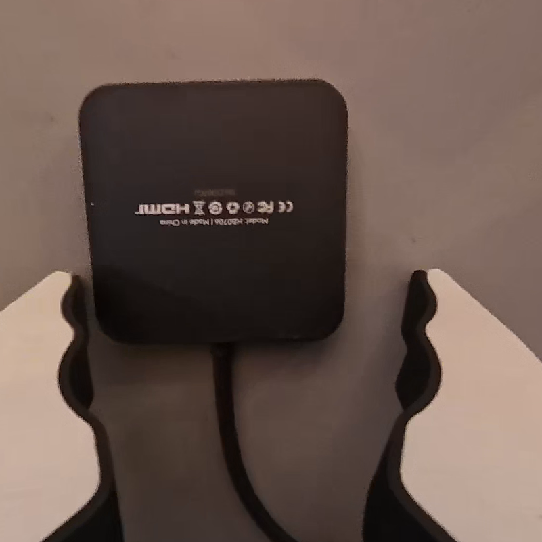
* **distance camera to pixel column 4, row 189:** 13.9 centimetres.
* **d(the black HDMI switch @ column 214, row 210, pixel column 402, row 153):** 4.9 centimetres.
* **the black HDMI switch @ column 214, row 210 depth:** 13.0 centimetres.
